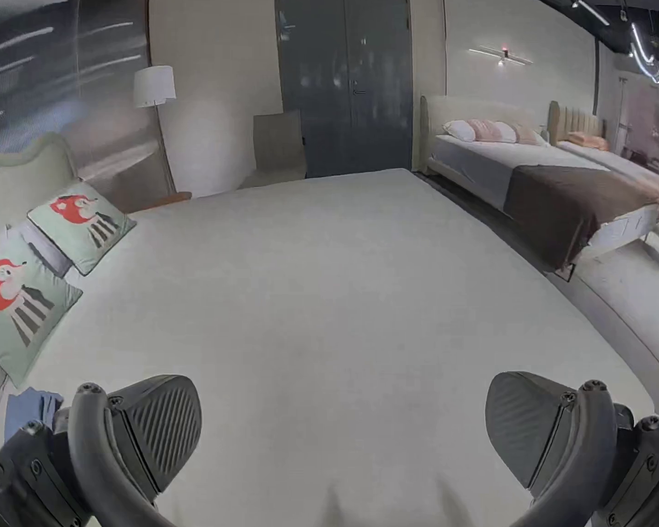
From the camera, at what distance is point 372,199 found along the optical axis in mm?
1001

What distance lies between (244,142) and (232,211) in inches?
72.66

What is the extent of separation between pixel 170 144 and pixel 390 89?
2.47 metres

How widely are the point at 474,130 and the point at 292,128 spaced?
186.3 centimetres

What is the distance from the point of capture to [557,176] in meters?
1.25

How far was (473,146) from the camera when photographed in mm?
1990

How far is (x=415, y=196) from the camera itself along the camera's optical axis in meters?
1.01

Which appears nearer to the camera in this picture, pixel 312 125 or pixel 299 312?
pixel 299 312

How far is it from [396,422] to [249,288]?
44.3cm

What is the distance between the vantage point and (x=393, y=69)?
2.27 m

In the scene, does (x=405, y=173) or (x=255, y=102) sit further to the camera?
(x=255, y=102)

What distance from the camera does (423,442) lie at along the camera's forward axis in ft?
0.98

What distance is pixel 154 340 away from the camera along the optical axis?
488 millimetres

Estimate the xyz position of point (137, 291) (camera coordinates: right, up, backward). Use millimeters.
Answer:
(-570, -89, -640)

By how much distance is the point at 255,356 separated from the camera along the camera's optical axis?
1.492 ft

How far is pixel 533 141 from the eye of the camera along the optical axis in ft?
7.35

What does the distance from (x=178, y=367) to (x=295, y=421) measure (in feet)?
0.85

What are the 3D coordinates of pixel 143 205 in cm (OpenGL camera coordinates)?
(-170.5, 49.7, -195.8)

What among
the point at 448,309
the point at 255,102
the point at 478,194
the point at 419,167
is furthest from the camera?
the point at 419,167

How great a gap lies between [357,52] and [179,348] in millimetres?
2953

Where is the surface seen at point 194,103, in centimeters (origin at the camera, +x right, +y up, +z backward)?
(-142.9, 161.1, -212.9)

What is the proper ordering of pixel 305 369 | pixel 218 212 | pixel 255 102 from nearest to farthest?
1. pixel 305 369
2. pixel 218 212
3. pixel 255 102

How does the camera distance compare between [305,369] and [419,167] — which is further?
[419,167]
